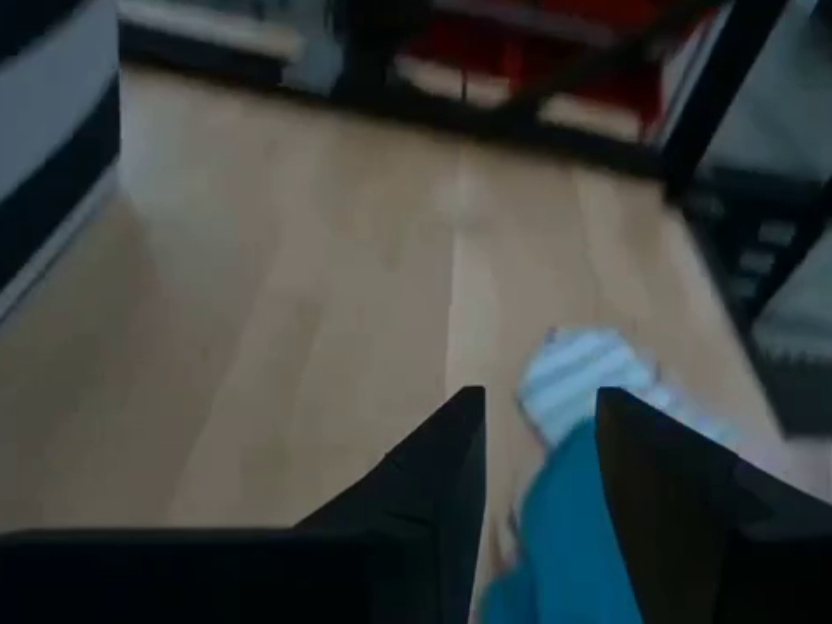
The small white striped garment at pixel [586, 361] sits 26.4 centimetres from the gripper's fingertips.
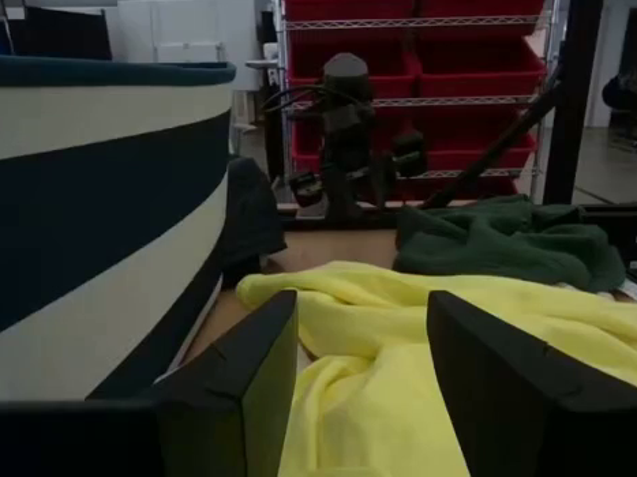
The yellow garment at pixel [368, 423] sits 14.7 centimetres from the gripper's fingertips.
